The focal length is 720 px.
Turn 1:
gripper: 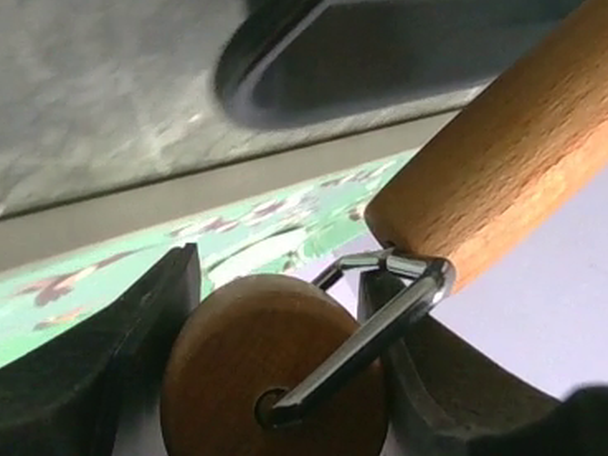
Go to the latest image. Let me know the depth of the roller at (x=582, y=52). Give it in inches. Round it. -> 5
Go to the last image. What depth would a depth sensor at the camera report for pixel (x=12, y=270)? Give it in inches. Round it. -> 8
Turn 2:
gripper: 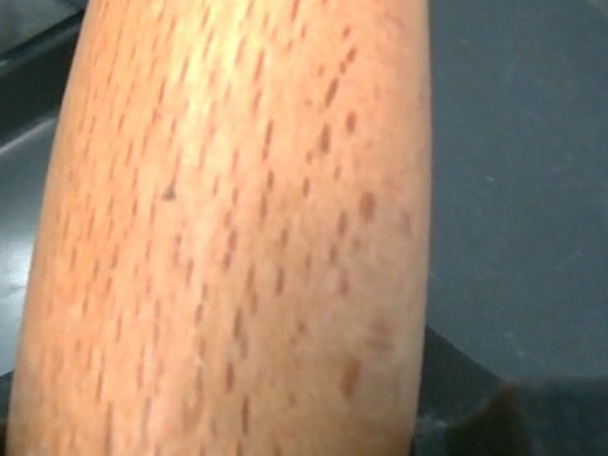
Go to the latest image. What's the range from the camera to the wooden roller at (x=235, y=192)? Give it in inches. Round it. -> 2
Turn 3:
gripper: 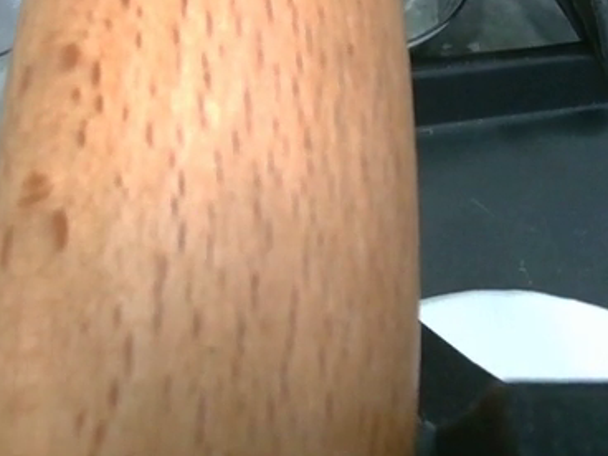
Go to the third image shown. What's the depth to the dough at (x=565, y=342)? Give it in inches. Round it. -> 9
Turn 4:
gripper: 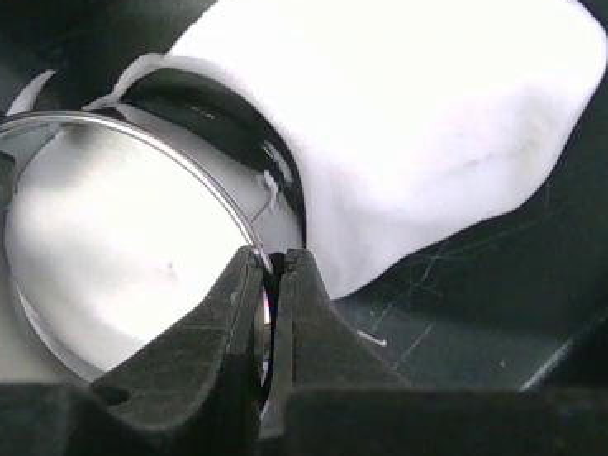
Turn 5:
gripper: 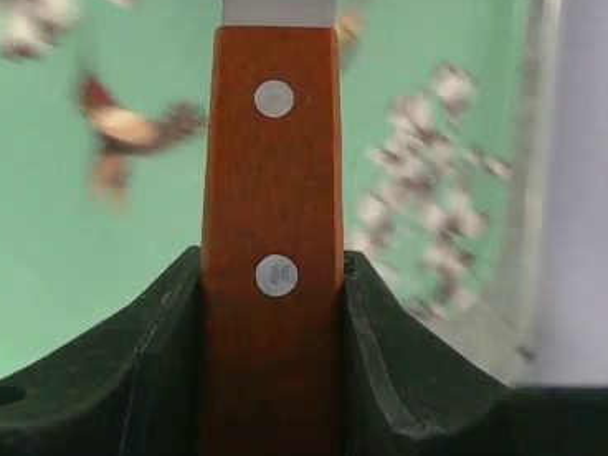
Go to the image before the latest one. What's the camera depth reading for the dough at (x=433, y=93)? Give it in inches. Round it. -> 6
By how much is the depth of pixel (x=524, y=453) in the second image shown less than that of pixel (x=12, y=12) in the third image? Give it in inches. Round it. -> 8
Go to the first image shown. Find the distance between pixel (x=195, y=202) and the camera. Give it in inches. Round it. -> 10
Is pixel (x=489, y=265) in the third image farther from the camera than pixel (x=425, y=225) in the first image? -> yes
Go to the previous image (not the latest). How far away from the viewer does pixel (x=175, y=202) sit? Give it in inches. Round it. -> 6
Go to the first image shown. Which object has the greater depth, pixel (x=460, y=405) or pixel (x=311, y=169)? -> pixel (x=311, y=169)
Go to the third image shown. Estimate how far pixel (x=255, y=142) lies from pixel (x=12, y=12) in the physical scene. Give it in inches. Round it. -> 9
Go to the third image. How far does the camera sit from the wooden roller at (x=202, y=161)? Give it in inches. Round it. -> 2
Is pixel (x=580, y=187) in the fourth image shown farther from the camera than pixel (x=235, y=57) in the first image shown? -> yes
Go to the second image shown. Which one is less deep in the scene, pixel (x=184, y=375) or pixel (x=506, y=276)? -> pixel (x=184, y=375)
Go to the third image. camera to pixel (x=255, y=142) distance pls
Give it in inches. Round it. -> 2
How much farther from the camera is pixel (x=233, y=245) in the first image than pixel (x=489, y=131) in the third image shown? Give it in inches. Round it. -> 8
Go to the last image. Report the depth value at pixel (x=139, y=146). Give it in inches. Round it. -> 12
